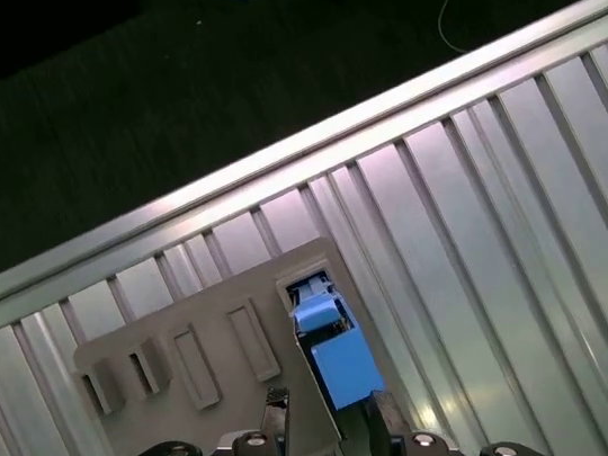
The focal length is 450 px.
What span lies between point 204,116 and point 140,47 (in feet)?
0.82

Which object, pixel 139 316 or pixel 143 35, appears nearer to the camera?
pixel 139 316

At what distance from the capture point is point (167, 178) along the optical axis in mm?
1134

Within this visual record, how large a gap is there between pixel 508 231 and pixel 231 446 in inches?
11.31

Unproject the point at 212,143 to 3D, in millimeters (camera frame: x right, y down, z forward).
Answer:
(-236, -217, 1139)

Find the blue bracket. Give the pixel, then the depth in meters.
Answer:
(336, 363), 0.175 meters

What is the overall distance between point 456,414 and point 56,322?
30.6cm

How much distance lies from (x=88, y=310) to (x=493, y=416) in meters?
0.31

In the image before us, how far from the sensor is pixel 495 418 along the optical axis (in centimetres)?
33.4

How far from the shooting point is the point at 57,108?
113.8cm

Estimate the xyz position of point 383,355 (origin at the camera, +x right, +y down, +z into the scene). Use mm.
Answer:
(58, 93, 328)

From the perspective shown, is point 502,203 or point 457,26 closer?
point 502,203

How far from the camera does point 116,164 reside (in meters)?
1.14

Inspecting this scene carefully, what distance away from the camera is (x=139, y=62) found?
3.752 feet

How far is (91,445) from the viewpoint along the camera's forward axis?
0.33 metres

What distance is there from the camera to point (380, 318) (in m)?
0.33

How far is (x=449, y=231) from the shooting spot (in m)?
0.33
